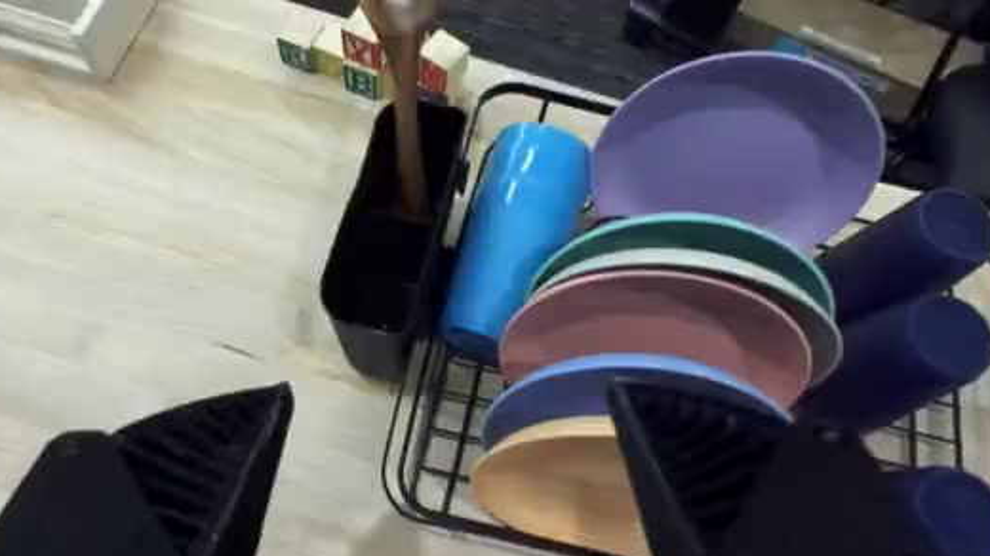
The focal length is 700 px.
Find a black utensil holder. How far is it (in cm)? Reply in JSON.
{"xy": [387, 263], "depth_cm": 47.6}
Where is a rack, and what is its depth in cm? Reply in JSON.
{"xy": [452, 387], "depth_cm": 49.2}
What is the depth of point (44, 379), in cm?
47.6
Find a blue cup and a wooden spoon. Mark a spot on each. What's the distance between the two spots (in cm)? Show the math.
Blue cup: at (522, 218), depth ≈ 44.5 cm
Wooden spoon: at (400, 35), depth ≈ 38.7 cm
Difference in the image plane ≈ 11.8 cm
Depth difference = 44.5 − 38.7 = 5.8 cm
Total distance = √(difference in the image plane² + depth difference²) = √(11.8² + 5.8²) = 13.1 cm
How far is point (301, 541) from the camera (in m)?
0.449
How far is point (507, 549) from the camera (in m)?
0.456
